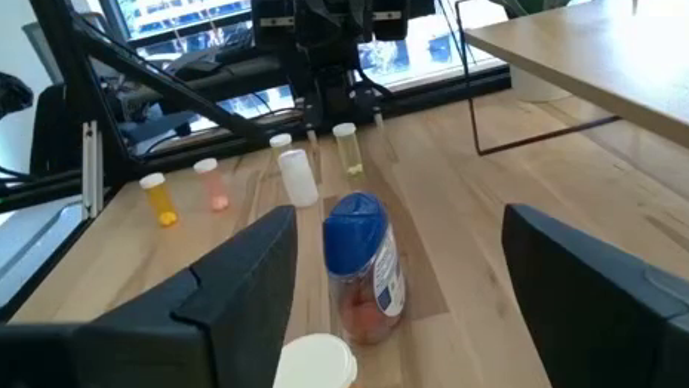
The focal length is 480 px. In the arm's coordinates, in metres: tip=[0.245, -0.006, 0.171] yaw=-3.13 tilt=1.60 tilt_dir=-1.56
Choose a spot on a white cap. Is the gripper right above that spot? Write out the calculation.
White cap: pixel (317, 370)
Spot straight below the gripper: below the picture
Offset right in the picture ≈ -0.059 m
Offset up in the picture ≈ 0.089 m
Picture right, in the arm's axes = (cos(yaw), sin(yaw)) = (cos(-3.13), sin(-3.13)) = (-1.000, -0.012)
Picture up, in the arm's axes = (-sin(yaw), cos(yaw)) = (0.012, -1.000)
Move = offset right × picture right + offset up × picture up = -0.059 × (-1.000, -0.012) + 0.089 × (0.012, -1.000) = (0.060, -0.088) m
Target = tip + move = (0.245, -0.006) + (0.060, -0.088) = (0.305, -0.094) m
Distance to move = √(0.060² + (-0.088)²) = 0.107 m
Lined up (within 0.02 m)? 0.107 ≥ 0.02, so no
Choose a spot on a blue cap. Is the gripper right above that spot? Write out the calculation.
Blue cap: pixel (357, 221)
Spot straight below the gripper: below the picture
Offset right in the picture ≈ -0.034 m
Offset up in the picture ≈ 0.181 m
Picture right, in the arm's axes = (cos(yaw), sin(yaw)) = (cos(-3.13), sin(-3.13)) = (-1.000, -0.012)
Picture up, in the arm's axes = (-sin(yaw), cos(yaw)) = (0.012, -1.000)
Move = offset right × picture right + offset up × picture up = -0.034 × (-1.000, -0.012) + 0.181 × (0.012, -1.000) = (0.036, -0.181) m
Target = tip + move = (0.245, -0.006) + (0.036, -0.181) = (0.281, -0.187) m
Distance to move = √(0.036² + (-0.181)²) = 0.185 m
Lined up (within 0.02 m)? 0.185 ≥ 0.02, so no
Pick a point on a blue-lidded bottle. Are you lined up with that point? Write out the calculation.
Blue-lidded bottle: pixel (360, 252)
Spot straight below the gripper: below the picture
Offset right in the picture ≈ -0.035 m
Offset up in the picture ≈ 0.170 m
Picture right, in the arm's axes = (cos(yaw), sin(yaw)) = (cos(-3.13), sin(-3.13)) = (-1.000, -0.012)
Picture up, in the arm's axes = (-sin(yaw), cos(yaw)) = (0.012, -1.000)
Move = offset right × picture right + offset up × picture up = -0.035 × (-1.000, -0.012) + 0.170 × (0.012, -1.000) = (0.037, -0.170) m
Target = tip + move = (0.245, -0.006) + (0.037, -0.170) = (0.282, -0.176) m
Distance to move = √(0.037² + (-0.170)²) = 0.174 m
Lined up (within 0.02 m)? 0.174 ≥ 0.02, so no
